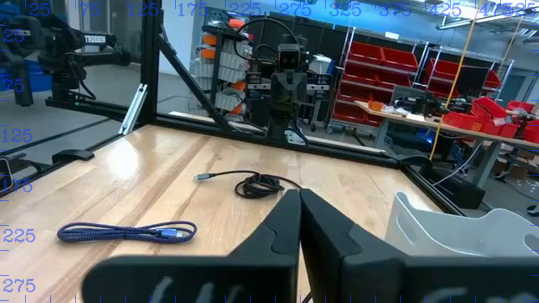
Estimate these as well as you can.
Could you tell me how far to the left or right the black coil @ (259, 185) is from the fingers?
Close to 1.3in left.
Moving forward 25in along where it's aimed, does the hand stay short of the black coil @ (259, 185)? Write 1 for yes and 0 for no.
0
